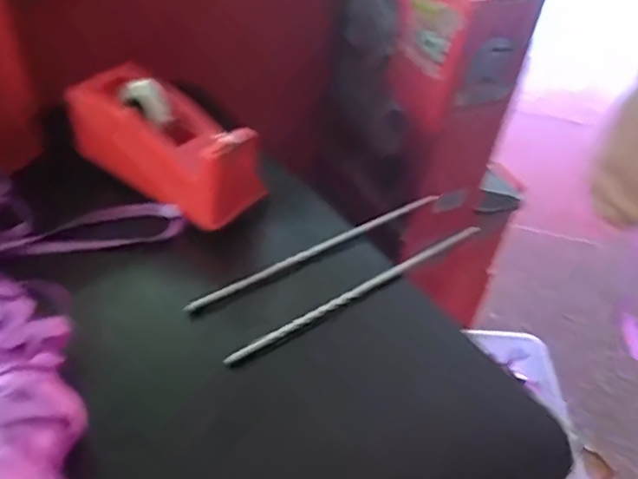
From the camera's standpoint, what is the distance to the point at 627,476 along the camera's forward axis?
1153 mm

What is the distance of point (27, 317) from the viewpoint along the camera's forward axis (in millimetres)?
343

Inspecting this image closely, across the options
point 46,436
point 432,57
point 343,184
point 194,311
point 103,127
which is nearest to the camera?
point 46,436

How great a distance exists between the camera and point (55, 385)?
0.318 meters

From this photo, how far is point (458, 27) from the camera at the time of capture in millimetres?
551

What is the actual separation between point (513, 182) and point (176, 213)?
50.8 centimetres

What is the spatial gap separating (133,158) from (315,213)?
0.143m

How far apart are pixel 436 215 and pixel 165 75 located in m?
0.353

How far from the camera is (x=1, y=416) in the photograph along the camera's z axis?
297 mm

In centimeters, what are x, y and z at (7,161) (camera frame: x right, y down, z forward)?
(-25.6, -6.4, 50.0)

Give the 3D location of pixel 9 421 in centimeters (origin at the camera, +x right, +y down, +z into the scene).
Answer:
(-15.1, 8.9, 29.7)

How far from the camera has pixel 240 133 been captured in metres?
0.436

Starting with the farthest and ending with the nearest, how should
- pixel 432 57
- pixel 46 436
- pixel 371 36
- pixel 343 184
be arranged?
pixel 343 184
pixel 371 36
pixel 432 57
pixel 46 436

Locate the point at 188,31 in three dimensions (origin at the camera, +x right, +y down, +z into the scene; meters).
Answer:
(-0.133, -0.211, 0.620)

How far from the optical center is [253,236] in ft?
1.567

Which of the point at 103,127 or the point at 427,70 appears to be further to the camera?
the point at 427,70

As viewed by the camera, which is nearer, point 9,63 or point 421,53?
point 9,63

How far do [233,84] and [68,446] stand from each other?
0.469 meters

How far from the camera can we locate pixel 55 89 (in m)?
0.530

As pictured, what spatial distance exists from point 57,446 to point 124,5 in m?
0.409

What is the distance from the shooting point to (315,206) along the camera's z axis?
1.584ft

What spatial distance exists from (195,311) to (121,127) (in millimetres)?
153

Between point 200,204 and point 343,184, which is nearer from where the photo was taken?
point 200,204
